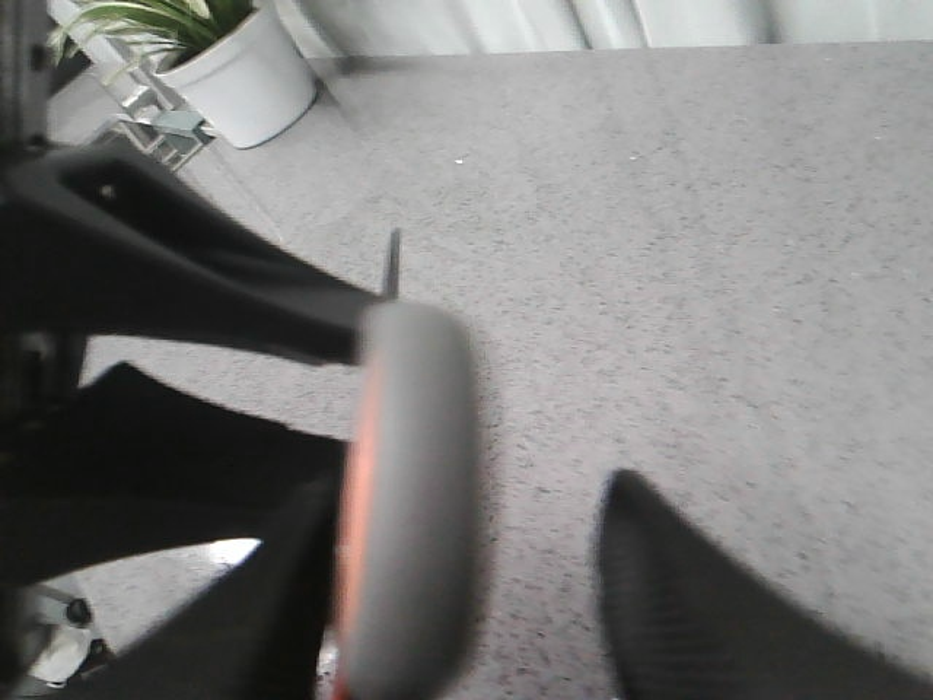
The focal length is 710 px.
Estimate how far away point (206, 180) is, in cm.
97.2
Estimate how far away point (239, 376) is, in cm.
59.0
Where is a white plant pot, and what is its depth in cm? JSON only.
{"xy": [251, 83], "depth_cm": 91.0}
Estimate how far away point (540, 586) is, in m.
0.34
